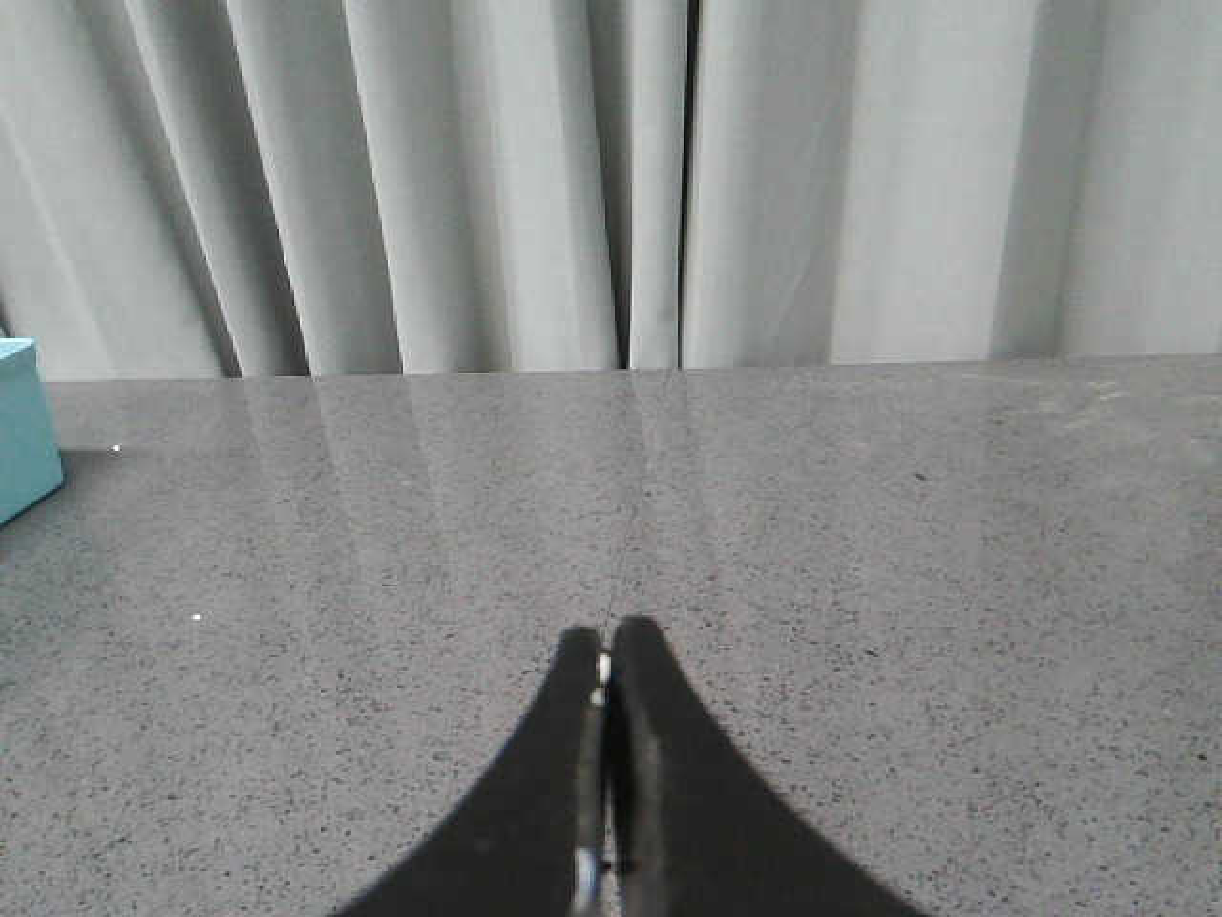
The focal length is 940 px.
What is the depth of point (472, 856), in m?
0.068
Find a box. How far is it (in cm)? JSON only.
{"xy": [31, 472], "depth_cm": 62.1}
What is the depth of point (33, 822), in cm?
37.2
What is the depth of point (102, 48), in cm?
73.6
